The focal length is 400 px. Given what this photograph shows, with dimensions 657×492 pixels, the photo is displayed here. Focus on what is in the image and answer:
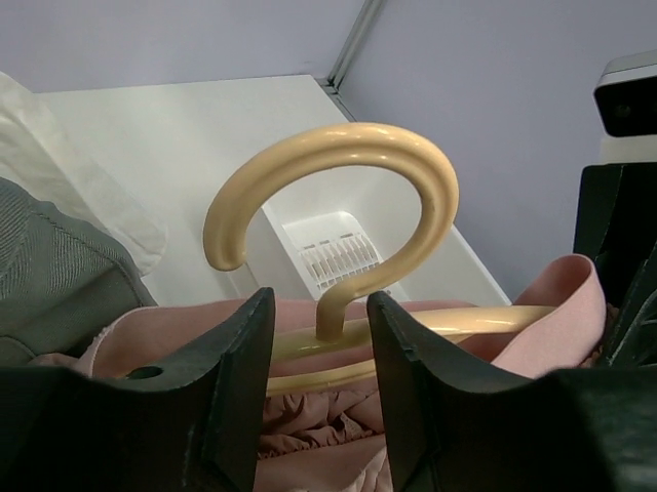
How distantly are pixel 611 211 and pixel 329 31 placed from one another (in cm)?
83.6

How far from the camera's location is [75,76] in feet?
2.08

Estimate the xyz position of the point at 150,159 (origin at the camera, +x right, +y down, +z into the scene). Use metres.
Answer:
(-0.291, -0.147, 0.644)

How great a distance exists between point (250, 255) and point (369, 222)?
238 mm

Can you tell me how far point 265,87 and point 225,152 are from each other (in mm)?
239

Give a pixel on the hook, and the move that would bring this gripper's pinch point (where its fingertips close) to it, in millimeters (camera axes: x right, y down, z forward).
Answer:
(359, 145), offset (9, -44, -54)

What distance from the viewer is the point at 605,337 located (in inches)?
7.33

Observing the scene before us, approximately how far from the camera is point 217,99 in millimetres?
785

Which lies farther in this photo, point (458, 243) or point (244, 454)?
point (458, 243)

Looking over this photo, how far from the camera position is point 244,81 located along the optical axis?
33.65 inches

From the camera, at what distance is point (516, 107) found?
2.458ft

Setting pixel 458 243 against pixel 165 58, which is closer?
pixel 458 243

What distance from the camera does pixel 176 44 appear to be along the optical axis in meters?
0.69

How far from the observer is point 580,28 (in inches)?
25.25

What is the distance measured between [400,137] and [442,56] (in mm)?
846

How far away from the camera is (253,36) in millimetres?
780

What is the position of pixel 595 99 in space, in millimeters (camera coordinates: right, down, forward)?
(158, -89, 234)

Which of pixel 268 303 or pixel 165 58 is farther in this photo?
pixel 165 58
